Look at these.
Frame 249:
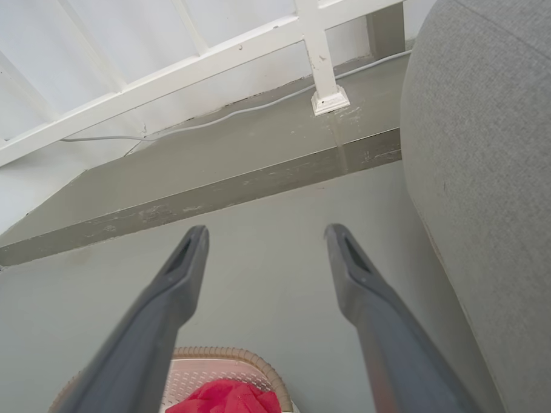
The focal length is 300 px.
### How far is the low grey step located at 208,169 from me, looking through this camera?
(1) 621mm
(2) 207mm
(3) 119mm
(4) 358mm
1

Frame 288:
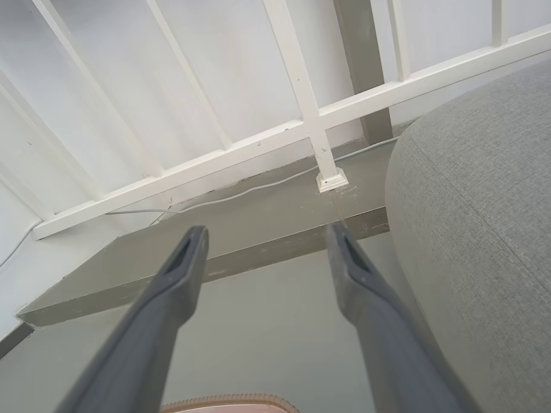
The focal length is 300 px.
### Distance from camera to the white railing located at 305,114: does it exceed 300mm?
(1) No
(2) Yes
2

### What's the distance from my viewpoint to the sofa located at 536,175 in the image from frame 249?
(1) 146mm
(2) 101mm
1

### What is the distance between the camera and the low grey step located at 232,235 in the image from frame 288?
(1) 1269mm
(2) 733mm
2

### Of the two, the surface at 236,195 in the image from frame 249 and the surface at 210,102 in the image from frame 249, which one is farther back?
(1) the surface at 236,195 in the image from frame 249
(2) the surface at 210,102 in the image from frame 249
2

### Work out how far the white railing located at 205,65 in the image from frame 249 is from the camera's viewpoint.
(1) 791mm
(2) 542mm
2

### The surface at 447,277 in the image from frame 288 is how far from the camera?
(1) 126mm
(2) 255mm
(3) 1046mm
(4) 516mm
2

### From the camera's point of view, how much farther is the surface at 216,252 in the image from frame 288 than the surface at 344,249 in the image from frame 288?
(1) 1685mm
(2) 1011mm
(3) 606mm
3

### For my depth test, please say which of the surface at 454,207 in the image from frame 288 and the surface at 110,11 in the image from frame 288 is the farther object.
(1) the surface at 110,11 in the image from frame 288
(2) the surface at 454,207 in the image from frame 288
1

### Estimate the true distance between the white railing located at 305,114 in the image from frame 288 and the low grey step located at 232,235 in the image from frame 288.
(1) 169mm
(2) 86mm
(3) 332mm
3

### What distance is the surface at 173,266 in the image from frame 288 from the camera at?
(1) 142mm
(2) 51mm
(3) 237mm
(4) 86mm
4

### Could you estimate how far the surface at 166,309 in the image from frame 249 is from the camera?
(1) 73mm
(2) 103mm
1

